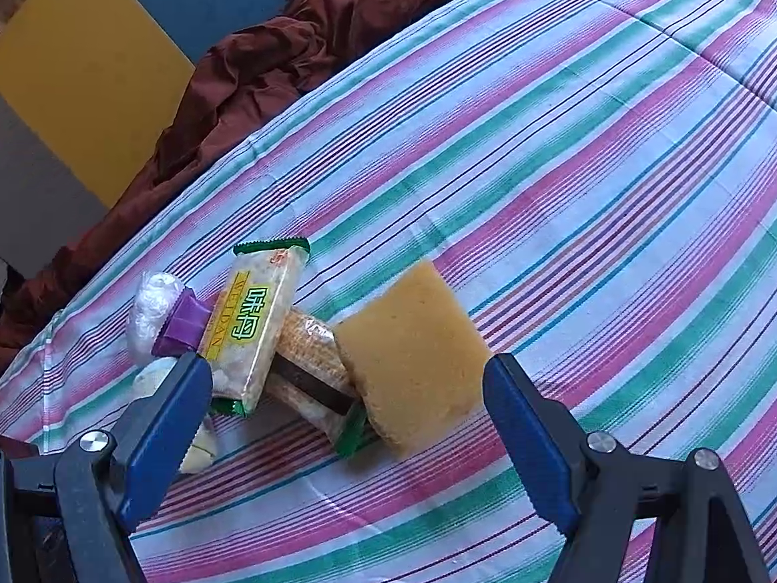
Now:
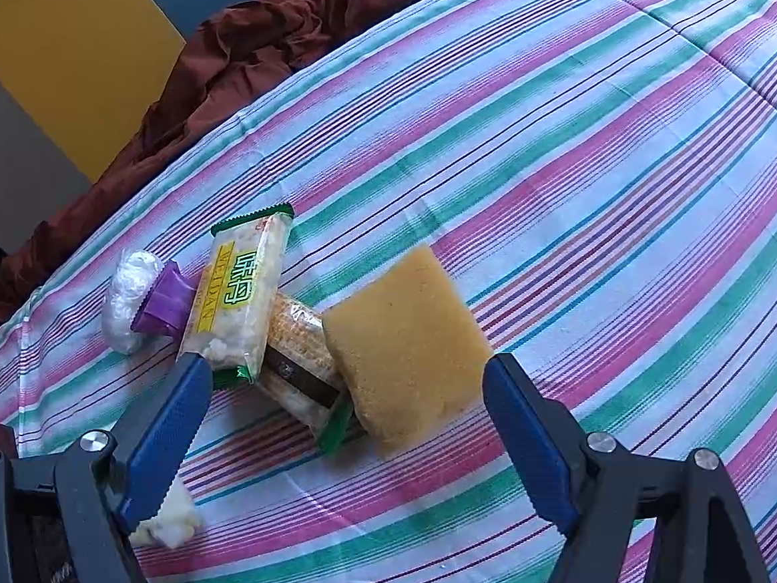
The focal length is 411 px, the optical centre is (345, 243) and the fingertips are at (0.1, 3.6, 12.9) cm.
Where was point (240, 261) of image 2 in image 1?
[251, 295]
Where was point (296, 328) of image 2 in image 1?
[311, 342]
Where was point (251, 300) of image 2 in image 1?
[254, 339]
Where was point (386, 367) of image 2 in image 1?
[393, 375]
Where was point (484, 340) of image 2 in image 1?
[485, 347]
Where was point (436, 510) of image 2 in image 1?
[448, 507]
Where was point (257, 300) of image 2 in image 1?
[260, 338]
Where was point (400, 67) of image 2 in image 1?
[402, 88]
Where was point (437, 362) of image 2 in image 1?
[440, 370]
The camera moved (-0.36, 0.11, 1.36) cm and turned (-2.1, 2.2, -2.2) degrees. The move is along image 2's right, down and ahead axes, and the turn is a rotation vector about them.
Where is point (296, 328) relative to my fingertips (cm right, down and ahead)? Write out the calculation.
Match in image 1: (311, 342)
Lens distortion: small
Corrected for the turn = (311, 342) rotated by (2.1, -2.2, 2.2) degrees = (292, 325)
Disparity in x = 292 - 296 = -4 px, too small to triangulate
Estimated depth ~ 20.0 cm
Right of the camera ~ -2.4 cm
Down from the camera ~ 4.3 cm
From the fingertips = (right, down, depth) - fingertips = (-2.4, 4.3, 20.0) - (0.1, 3.6, 12.9) = (-2.5, 0.7, 7.1) cm
Would closing now pinch that exact spot? no
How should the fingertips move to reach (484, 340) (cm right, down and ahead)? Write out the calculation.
Match in image 1: (485, 347)
Lens distortion: small
Corrected for the turn = (485, 347) rotated by (2.1, -2.2, 2.2) degrees = (463, 335)
Disparity in x = 463 - 484 = -21 px
Pixels from centre = 463 - 345 = 118 px
Depth = (focal length * move right - pixels from centre * move ahead) / disparity = (411 * (-0.36) - 118 * 1.36) / (-21) = (-147.96 - 160.48) / (-21) = -308.44 / (-21) = 14.7 cm
Right of the camera ~ 5.3 cm
Down from the camera ~ 3.7 cm
From the fingertips = (right, down, depth) - fingertips = (5.3, 3.7, 14.7) - (0.1, 3.6, 12.9) = (5.2, 0.1, 1.8) cm
Would closing now pinch that exact spot? no
